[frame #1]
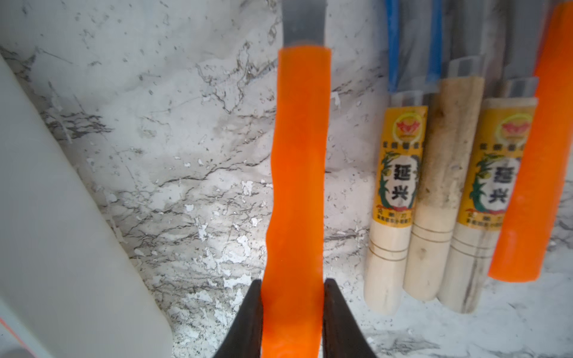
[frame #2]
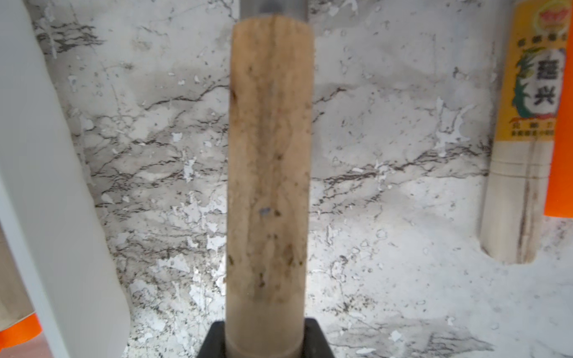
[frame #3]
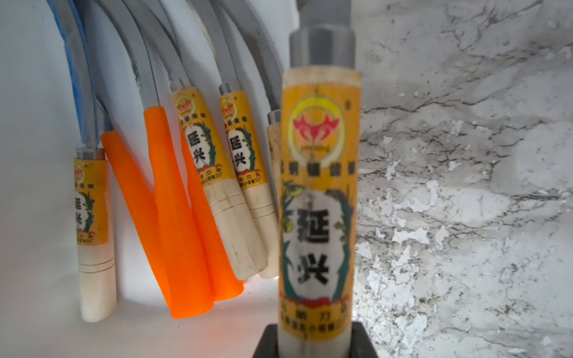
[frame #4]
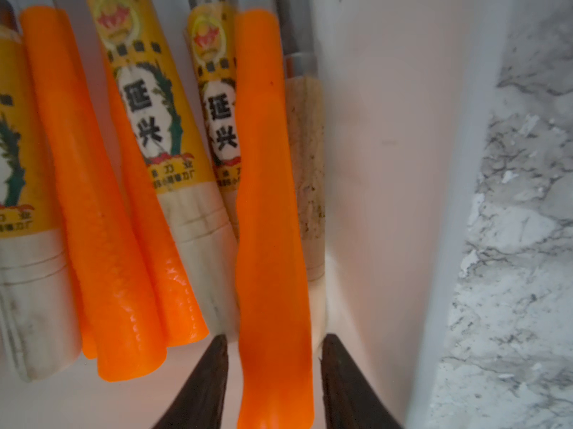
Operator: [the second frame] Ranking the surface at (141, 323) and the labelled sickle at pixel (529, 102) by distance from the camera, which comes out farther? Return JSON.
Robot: {"result": "surface at (141, 323)"}
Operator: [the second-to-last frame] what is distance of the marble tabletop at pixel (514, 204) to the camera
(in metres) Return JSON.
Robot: {"result_m": 0.173}
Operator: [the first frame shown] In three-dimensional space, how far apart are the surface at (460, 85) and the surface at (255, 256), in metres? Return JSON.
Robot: {"result_m": 0.163}
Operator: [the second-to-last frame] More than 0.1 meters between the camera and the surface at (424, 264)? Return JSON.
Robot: {"result": true}
